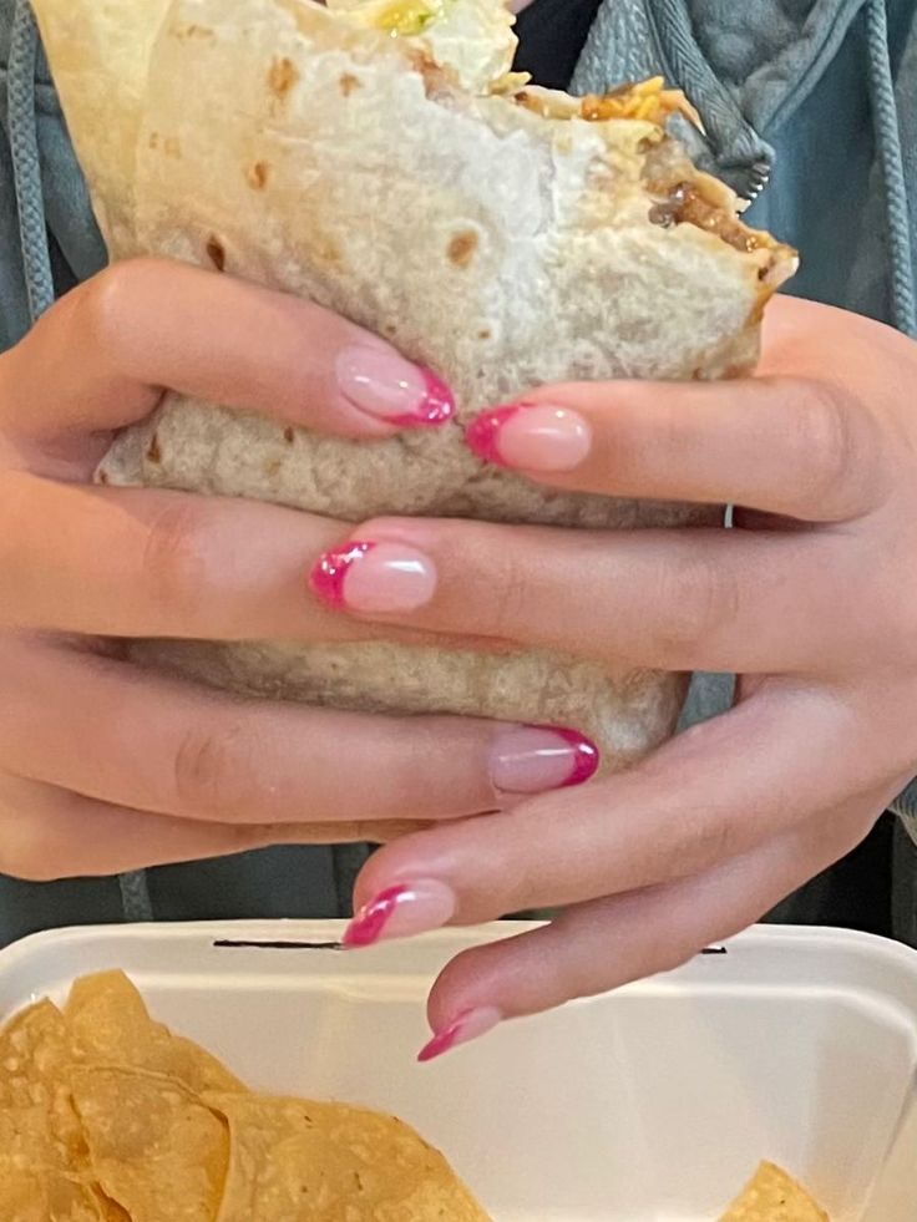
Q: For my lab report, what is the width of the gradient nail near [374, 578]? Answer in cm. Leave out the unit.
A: 0.9
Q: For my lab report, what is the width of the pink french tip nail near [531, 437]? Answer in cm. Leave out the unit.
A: 0.8
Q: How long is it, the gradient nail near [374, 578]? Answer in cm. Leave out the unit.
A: 1.6
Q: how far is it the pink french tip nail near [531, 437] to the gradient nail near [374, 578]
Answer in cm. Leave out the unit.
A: 2.8
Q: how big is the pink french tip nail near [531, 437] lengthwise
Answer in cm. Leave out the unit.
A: 1.6
